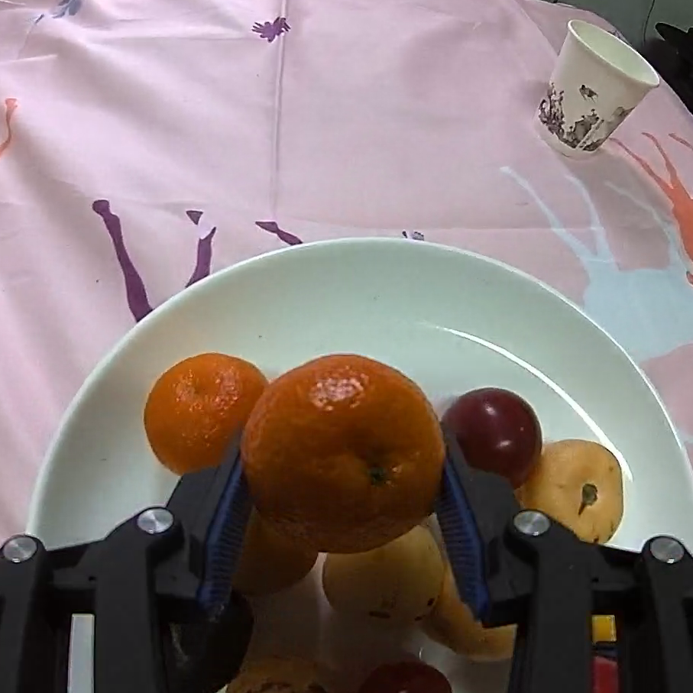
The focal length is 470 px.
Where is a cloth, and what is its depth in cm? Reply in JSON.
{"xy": [157, 133], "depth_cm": 25.2}
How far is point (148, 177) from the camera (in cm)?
23.2
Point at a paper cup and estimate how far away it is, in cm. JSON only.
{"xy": [598, 81], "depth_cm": 23.5}
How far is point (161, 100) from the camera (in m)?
0.266
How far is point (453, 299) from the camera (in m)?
0.192
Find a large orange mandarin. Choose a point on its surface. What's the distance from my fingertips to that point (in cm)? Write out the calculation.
Where the fingertips would meet: pixel (340, 435), depth ≈ 13.1 cm
Large orange mandarin: pixel (343, 440), depth ≈ 9.0 cm
Ahead = object depth − fingertip depth = 9.0 − 13.1 = -4.1 cm
Right of the fingertips ≈ 0.1 cm
Down from the fingertips ≈ -1.0 cm
Total distance = √(ahead² + right² + down²) = √((-4.1)² + 0.1² + (-1.0)²) = 4.2 cm
